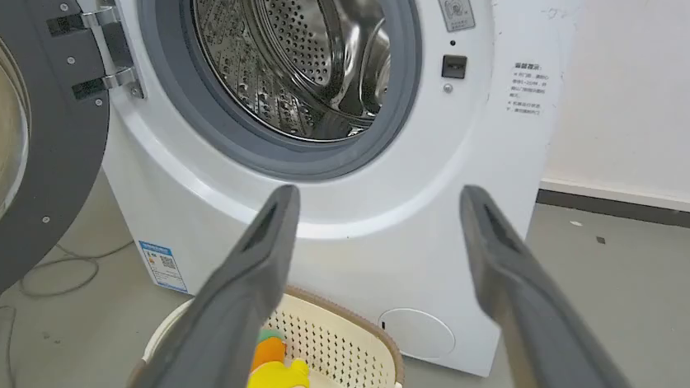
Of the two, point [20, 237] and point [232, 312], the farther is point [20, 237].
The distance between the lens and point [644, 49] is 70cm.
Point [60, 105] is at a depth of 47cm.
